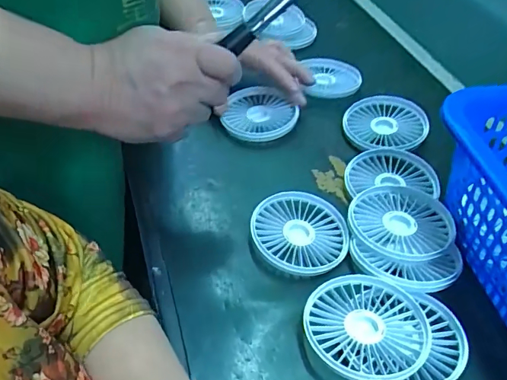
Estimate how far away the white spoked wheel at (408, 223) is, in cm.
39.3
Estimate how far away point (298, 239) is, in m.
0.39
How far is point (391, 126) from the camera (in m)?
0.48
